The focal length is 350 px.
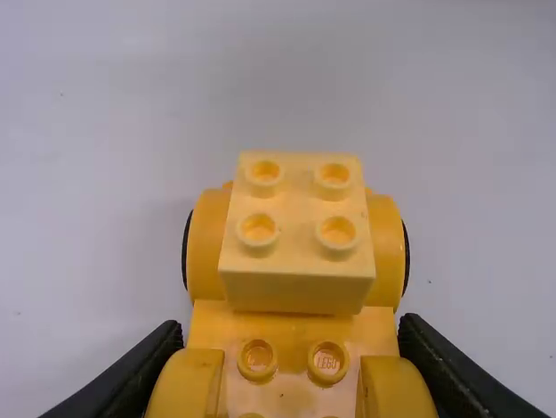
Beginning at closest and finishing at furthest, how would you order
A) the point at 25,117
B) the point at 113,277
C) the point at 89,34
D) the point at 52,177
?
the point at 113,277, the point at 52,177, the point at 25,117, the point at 89,34

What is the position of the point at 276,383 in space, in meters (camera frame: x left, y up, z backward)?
(0.000, -0.040, -0.078)

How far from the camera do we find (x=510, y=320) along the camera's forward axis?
0.106 m

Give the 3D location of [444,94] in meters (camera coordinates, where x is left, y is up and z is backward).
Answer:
(-0.084, 0.058, -0.173)

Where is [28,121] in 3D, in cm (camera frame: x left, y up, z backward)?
(11.2, 3.9, -15.8)

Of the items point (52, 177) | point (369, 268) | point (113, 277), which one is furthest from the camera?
point (52, 177)

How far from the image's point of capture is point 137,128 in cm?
15.6

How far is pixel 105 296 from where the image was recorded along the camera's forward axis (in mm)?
110

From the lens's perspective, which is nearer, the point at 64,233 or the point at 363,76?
the point at 64,233

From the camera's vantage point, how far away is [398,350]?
0.083 meters

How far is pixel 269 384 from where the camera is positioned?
7.8 cm

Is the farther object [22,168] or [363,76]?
[363,76]

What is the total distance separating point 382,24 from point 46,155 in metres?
0.198

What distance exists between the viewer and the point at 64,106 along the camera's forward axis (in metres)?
0.165

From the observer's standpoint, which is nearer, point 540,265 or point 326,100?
point 540,265

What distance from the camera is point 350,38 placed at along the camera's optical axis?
20.3 cm

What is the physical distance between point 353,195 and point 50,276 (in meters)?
0.101

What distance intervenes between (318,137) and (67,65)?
13.9 cm

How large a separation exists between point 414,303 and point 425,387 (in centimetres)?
4.2

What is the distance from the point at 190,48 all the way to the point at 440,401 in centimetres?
19.8

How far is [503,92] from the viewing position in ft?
0.573

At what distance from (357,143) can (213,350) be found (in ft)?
0.350

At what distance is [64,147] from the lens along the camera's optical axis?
0.149 m
